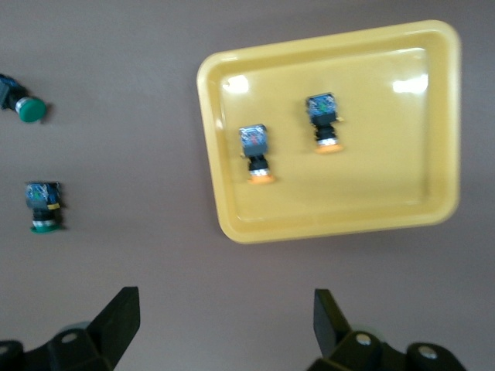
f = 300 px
* **fingers to the shallow yellow plastic tray at [441, 123] forward along the tool axis (centimetres):** 25.2
* **gripper-frame vertical shift to the shallow yellow plastic tray at [441, 123] (centimetres; positive means up):** +11.7
* **L/R of the shallow yellow plastic tray at [441, 123] w.r.t. gripper:** right
